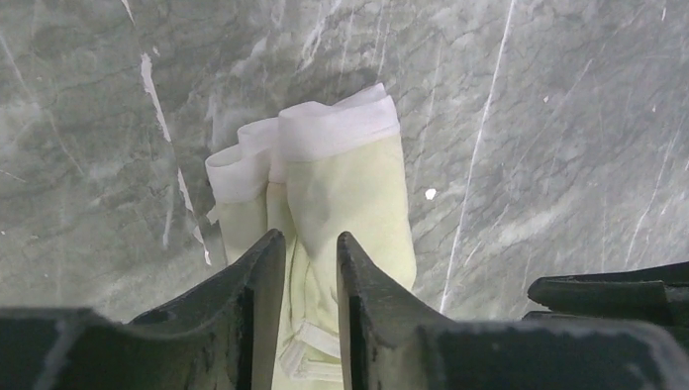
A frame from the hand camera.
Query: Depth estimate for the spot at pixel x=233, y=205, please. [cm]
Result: Roughly 16.3 cm.
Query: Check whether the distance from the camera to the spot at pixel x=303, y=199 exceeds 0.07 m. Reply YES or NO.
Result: YES
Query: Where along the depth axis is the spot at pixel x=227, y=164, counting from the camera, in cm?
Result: Estimated at 15.9 cm.
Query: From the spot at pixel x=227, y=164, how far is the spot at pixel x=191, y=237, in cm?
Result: It's about 3.2 cm.
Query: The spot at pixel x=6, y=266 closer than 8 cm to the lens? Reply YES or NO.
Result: NO
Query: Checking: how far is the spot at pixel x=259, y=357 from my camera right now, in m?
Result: The camera is 0.100 m from the spot at pixel x=259, y=357.
